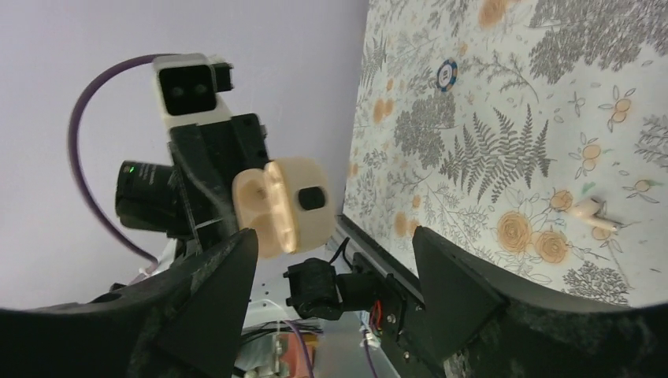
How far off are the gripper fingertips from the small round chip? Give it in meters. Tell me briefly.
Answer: About 0.354 meters straight-line.
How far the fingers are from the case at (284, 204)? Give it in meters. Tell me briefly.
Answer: About 0.042 meters from the case.
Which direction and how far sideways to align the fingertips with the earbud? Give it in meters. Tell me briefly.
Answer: Probably 0.185 meters right.
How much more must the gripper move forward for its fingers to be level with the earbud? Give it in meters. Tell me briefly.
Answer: 0.068 meters or so.
